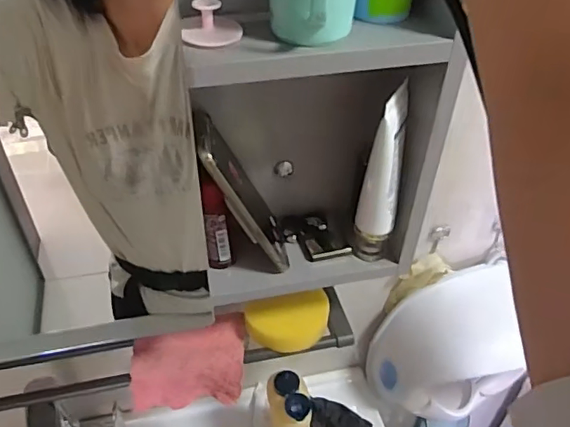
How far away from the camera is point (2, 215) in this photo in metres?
1.76

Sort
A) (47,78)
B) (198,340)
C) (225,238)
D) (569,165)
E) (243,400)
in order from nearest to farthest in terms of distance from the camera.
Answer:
(569,165)
(225,238)
(198,340)
(47,78)
(243,400)

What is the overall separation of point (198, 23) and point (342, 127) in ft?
0.66

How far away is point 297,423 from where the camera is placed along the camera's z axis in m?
0.63

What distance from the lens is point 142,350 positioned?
1.897 ft

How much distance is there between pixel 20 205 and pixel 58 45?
1864 millimetres

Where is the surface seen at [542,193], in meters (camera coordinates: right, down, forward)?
(0.081, -0.006, 0.168)

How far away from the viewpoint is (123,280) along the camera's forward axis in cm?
97.4

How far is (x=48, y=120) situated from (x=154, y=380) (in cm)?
38.1

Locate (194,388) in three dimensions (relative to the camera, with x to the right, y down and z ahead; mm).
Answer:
(-107, 207, 589)

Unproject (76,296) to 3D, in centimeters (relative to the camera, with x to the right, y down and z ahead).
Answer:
(-97.2, 39.0, 235.7)

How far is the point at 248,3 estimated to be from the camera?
427 mm

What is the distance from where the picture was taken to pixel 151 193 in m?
0.71

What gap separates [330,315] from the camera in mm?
621

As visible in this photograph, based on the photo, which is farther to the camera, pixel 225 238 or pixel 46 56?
pixel 46 56

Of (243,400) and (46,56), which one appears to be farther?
(243,400)

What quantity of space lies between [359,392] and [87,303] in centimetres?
177.3

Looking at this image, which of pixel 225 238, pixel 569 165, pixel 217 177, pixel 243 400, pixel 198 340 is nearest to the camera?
pixel 569 165

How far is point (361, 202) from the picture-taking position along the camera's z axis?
516 millimetres

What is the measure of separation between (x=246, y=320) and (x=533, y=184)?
1.529 feet

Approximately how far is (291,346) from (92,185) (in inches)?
15.48

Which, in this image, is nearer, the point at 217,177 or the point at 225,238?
the point at 217,177

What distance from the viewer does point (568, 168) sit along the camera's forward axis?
161mm
